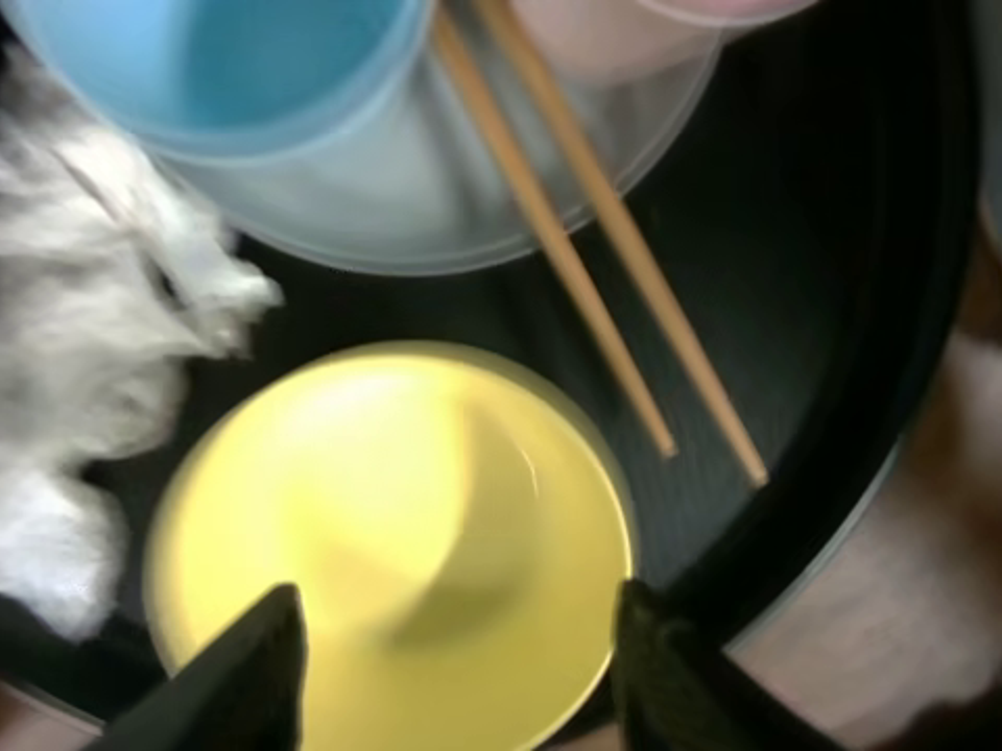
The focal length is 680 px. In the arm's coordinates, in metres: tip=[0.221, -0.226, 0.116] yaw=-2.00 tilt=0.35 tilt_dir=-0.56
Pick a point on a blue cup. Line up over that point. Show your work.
Blue cup: at (234, 80)
Going straight down, the gripper lands at: (443, 443)
Error right in the image ≈ -0.060 m
Error up in the image ≈ 0.108 m
Image right, in the arm's axes = (cos(yaw), sin(yaw)) = (cos(-2.00), sin(-2.00)) = (-0.416, -0.909)
Image up, in the arm's axes = (-sin(yaw), cos(yaw)) = (0.909, -0.416)
Move = error right × image right + error up × image up = -0.060 × (-0.416, -0.909) + 0.108 × (0.909, -0.416) = (0.123, 0.010) m
Target = tip + move = (0.221, -0.226) + (0.123, 0.010) = (0.344, -0.216) m
Distance to move = √(0.123² + 0.010²) = 0.123 m
Lined up to begin with (within 0.02 m)? 0.123 ≥ 0.02, so no
